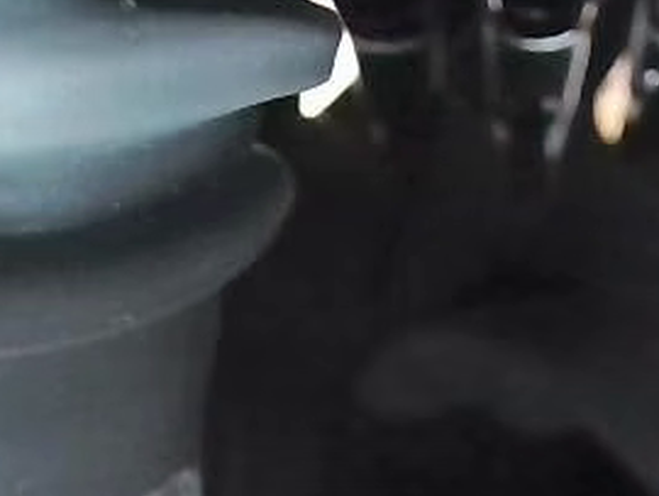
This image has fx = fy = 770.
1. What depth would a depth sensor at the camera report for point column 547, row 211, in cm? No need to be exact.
11
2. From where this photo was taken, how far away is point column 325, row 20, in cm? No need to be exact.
7
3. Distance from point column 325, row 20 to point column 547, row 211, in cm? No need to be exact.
5
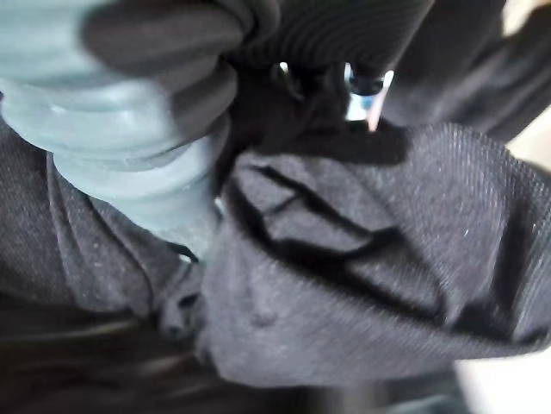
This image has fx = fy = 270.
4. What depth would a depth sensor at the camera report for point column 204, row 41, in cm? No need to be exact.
5
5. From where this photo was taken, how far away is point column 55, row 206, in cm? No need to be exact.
8
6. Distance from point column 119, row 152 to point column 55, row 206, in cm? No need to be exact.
4
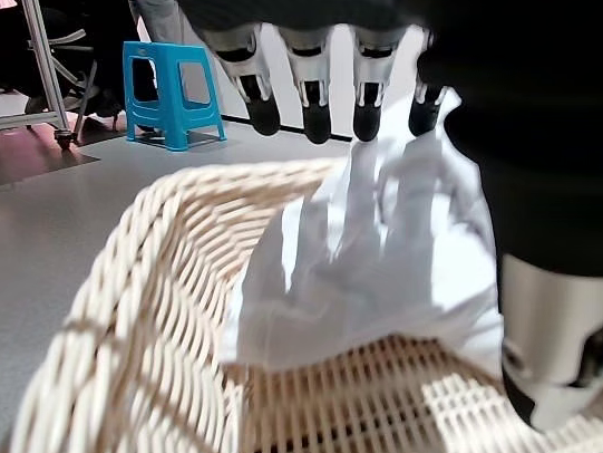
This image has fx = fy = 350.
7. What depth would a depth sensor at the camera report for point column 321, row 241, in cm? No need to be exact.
17
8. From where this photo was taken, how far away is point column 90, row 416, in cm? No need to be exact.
11
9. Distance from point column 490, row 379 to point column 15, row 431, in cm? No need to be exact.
18
